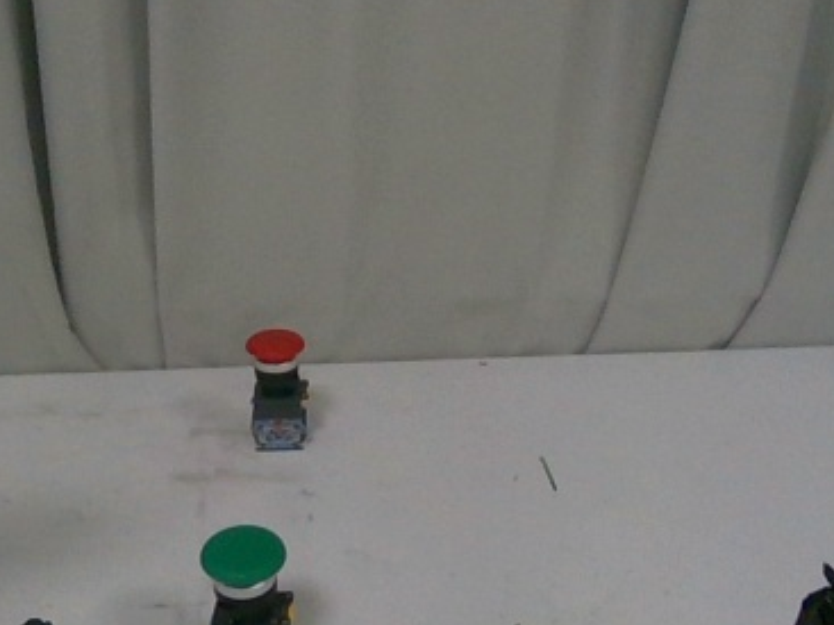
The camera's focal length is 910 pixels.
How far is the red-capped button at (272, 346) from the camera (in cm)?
58.6
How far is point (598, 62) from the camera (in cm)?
57.6
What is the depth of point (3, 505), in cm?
56.2
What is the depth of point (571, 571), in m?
0.499
